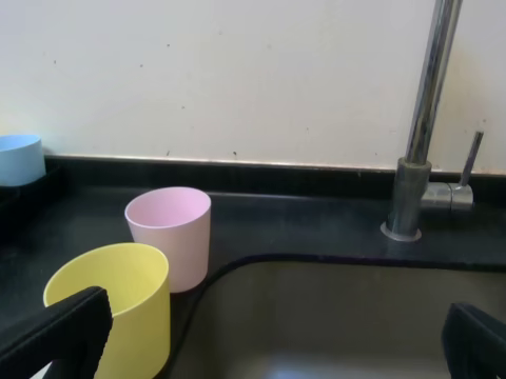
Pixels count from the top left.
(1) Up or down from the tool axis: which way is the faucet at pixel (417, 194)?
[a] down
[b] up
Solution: [a] down
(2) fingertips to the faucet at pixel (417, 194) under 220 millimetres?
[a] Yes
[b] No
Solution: [b] No
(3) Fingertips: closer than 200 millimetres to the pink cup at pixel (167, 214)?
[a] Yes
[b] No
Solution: [b] No
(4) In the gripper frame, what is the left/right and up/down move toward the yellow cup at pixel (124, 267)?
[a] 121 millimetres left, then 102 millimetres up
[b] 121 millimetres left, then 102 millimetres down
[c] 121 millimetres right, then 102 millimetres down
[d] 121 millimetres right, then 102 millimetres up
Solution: [b] 121 millimetres left, then 102 millimetres down
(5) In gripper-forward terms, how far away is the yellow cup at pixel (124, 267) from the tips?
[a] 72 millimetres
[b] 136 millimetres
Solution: [b] 136 millimetres
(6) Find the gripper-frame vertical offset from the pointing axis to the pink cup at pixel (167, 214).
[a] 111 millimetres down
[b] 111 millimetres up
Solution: [a] 111 millimetres down
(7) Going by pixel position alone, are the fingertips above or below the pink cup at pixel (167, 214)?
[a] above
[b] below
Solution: [b] below
